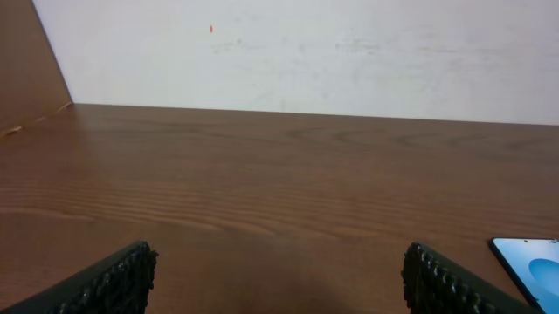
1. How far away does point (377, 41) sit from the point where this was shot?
0.531 m
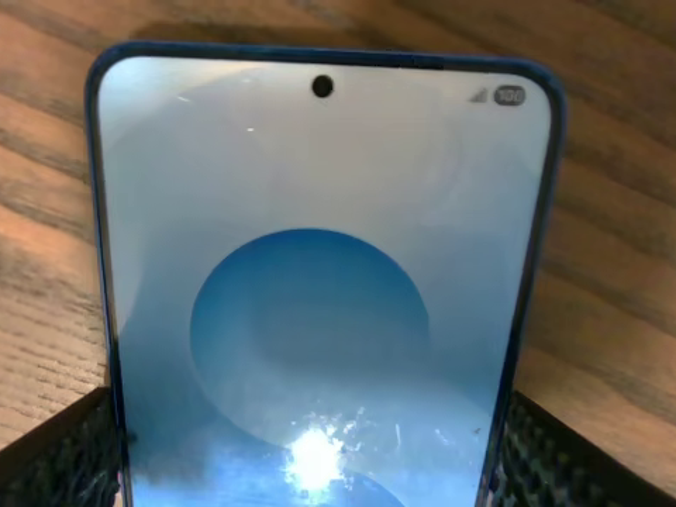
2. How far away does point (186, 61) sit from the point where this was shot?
0.069 m
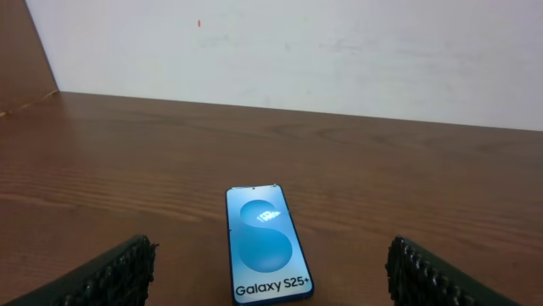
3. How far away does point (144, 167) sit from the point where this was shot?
0.408 m
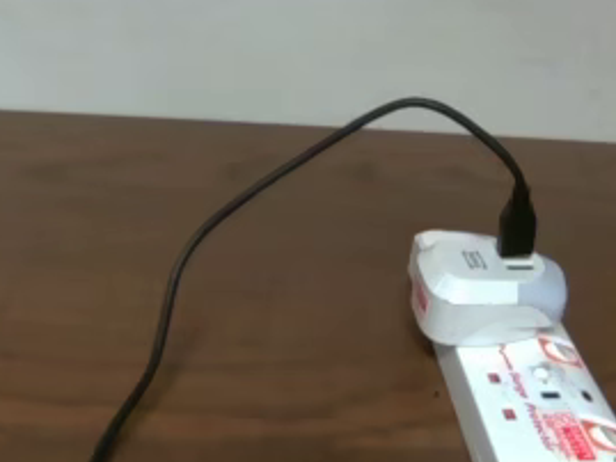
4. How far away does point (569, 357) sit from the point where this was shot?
0.350 m
